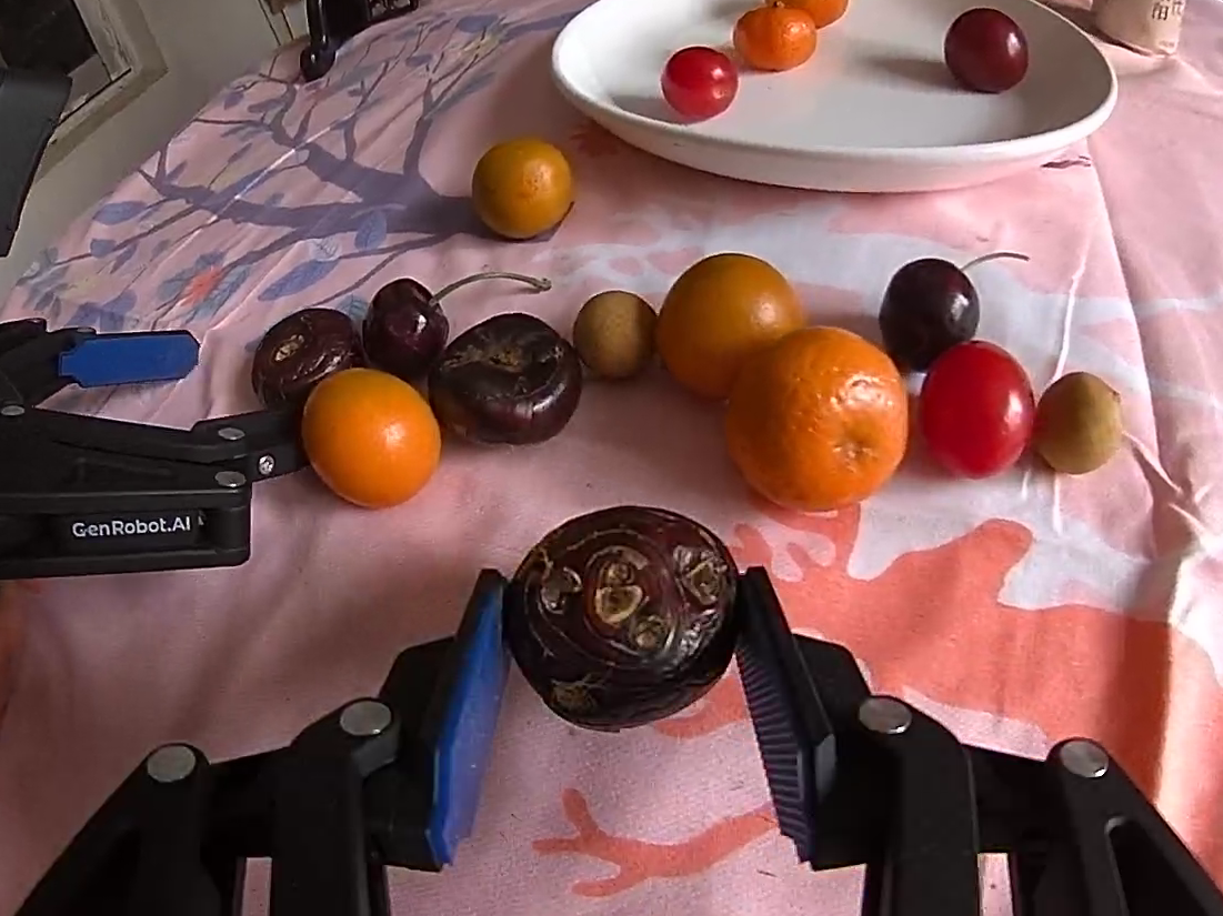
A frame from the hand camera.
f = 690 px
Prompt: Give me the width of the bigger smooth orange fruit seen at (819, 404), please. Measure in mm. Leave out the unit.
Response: 39

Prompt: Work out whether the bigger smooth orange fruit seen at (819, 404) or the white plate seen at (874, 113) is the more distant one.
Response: white plate

